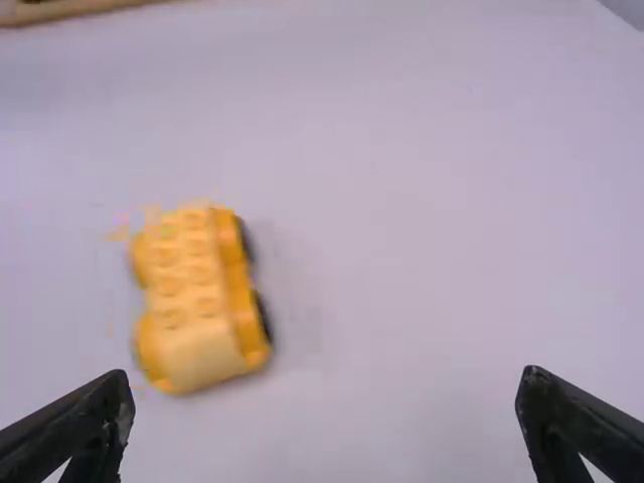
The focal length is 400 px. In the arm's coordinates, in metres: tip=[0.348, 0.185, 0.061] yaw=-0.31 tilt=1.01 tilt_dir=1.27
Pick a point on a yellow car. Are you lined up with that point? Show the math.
Yellow car: pixel (202, 334)
Spot straight below the gripper: (330, 438)
Error right in the picture ~ -0.054 m
Error up in the picture ~ 0.036 m
Picture right, in the arm's axes = (cos(yaw), sin(yaw)) = (cos(-0.31), sin(-0.31)) = (0.952, -0.305)
Picture up, in the arm's axes = (-sin(yaw), cos(yaw)) = (0.305, 0.952)
Move = error right * picture right + error up * picture up = -0.054 * (0.952, -0.305) + 0.036 * (0.305, 0.952) = (-0.040, 0.051) m
New position = tip + move = (0.348, 0.185) + (-0.040, 0.051) = (0.308, 0.236) m
Distance to move = sqrt((-0.040)**2 + 0.051**2) = 0.065 m
Lined up (within 0.02 m)? 0.065 >= 0.02, so no
